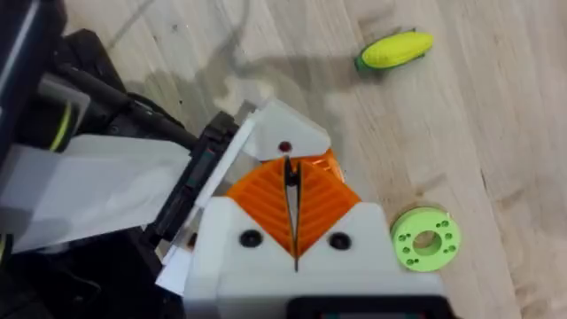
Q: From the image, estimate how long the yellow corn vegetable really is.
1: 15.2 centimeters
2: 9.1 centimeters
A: 2
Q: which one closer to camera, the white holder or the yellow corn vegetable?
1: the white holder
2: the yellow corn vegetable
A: 1
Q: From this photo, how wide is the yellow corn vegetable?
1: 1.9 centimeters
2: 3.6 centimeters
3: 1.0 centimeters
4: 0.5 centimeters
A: 2
